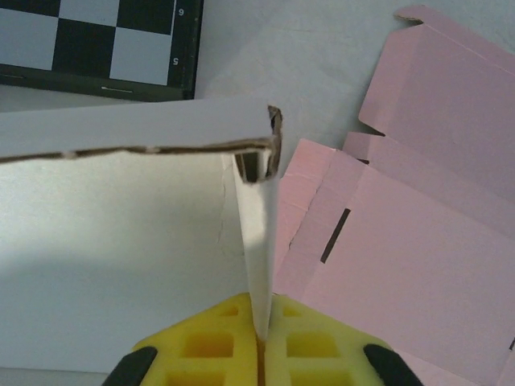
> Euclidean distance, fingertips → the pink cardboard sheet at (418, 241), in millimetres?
258 mm
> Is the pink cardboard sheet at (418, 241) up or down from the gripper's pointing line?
down
